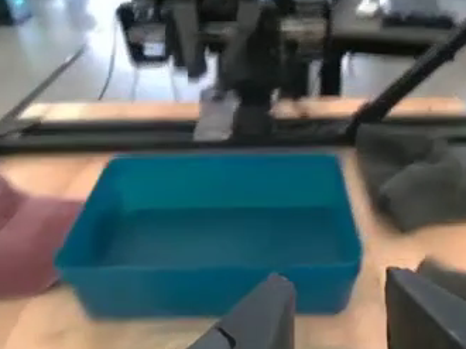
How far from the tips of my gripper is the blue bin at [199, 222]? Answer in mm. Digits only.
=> 413
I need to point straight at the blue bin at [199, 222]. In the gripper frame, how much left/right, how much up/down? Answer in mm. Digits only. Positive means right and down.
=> -115, 140
